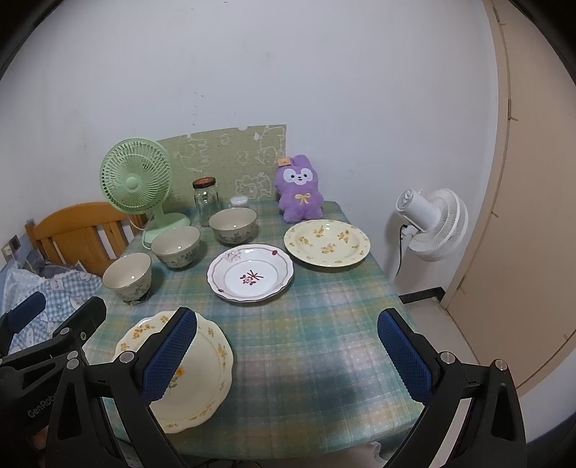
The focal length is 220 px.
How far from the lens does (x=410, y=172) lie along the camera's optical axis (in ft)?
2.503

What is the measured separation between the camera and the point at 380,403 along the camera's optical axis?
0.236 metres

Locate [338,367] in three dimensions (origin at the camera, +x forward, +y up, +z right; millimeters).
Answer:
(295, -181, 79)

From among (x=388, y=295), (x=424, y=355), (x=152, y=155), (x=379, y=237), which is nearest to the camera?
(x=424, y=355)

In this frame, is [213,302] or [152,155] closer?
[213,302]

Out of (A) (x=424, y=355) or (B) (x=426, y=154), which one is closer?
(A) (x=424, y=355)

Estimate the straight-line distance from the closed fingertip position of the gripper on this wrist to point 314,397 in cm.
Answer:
21.7

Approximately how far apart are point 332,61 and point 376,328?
2.489ft

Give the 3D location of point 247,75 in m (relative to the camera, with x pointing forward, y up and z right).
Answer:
(0.530, 0.532, -0.122)

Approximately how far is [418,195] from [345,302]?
49.8 cm

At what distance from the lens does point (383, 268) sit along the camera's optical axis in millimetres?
1034

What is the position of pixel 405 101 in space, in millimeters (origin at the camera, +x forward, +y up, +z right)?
(599, 534, 437)

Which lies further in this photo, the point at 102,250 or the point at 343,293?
the point at 102,250

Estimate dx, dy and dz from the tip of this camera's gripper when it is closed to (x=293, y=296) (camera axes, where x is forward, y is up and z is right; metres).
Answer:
(0.288, -0.058, 0.011)

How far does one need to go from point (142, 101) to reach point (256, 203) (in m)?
0.570

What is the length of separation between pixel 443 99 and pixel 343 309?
913 mm

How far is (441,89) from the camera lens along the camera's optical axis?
1.825 feet

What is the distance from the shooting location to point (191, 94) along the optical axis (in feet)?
1.759

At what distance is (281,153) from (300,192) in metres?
0.168

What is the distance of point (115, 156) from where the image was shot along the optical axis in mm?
398

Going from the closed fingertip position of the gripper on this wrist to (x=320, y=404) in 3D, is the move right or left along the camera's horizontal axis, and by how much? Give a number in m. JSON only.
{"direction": "right", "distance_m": 0.045}

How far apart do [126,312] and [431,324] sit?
1.473 metres

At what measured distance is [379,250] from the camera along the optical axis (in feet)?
3.173

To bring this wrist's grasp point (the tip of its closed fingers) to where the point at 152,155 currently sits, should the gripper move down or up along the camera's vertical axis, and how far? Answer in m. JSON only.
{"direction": "up", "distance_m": 0.262}

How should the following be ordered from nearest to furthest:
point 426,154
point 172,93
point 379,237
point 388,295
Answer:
point 388,295
point 172,93
point 426,154
point 379,237

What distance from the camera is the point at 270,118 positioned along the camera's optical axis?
0.622 meters

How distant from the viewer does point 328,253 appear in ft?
1.715
